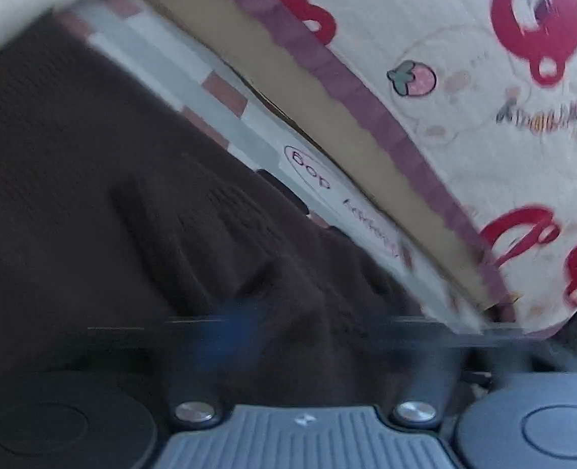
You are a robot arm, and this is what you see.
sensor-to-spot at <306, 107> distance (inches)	22.7
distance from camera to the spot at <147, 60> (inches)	16.0
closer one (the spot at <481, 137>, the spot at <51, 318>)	spot at <51, 318>
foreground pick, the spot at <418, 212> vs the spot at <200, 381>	spot at <200, 381>
